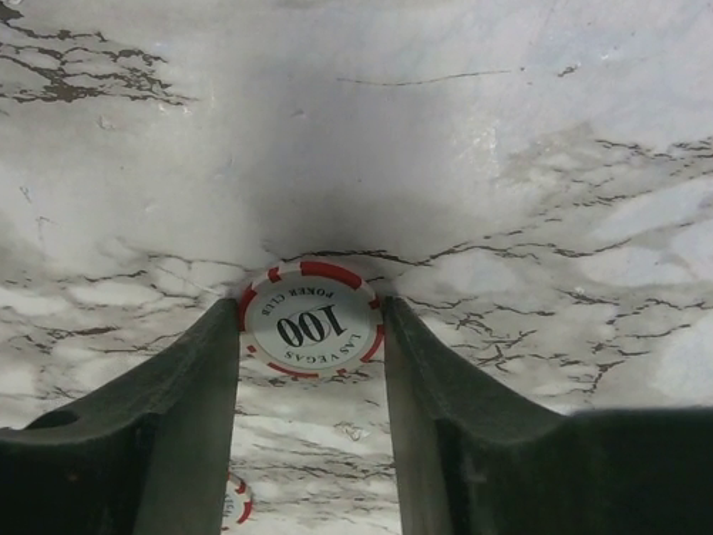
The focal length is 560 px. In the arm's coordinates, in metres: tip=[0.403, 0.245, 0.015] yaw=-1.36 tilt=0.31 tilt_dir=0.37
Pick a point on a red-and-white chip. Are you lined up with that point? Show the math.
Red-and-white chip: at (309, 315)
Spot straight below the gripper: (314, 310)
Gap right in the image ≈ -0.001 m
Gap up in the image ≈ 0.002 m
Image right, in the arm's axes = (cos(yaw), sin(yaw)) = (cos(-1.36), sin(-1.36)) = (0.209, -0.978)
Image up, in the arm's axes = (-sin(yaw), cos(yaw)) = (0.978, 0.209)
Move = gap right × image right + gap up × image up = -0.001 × (0.209, -0.978) + 0.002 × (0.978, 0.209) = (0.002, 0.001) m
New position = tip + move = (0.403, 0.245) + (0.002, 0.001) = (0.405, 0.246) m
Distance to move = √(0.002² + 0.001²) = 0.002 m
Lined up (within 0.02 m)? 0.002 < 0.02, so yes
